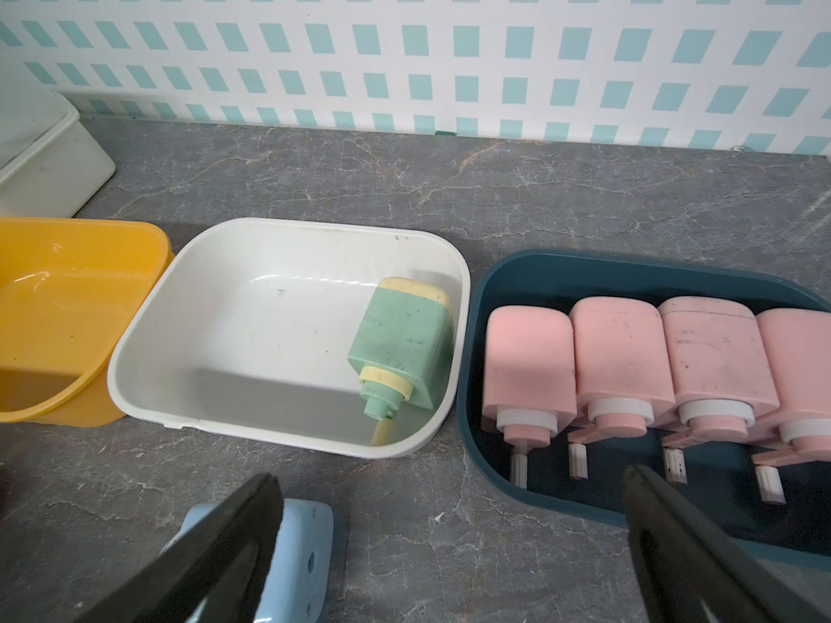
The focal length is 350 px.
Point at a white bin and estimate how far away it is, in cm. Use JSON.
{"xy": [303, 227], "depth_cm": 30.2}
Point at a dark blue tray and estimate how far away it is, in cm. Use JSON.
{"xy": [605, 258], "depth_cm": 26.3}
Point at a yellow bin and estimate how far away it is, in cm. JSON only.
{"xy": [65, 227], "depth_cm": 33.3}
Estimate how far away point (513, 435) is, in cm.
20.1
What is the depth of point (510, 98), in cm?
44.4
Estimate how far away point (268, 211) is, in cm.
41.1
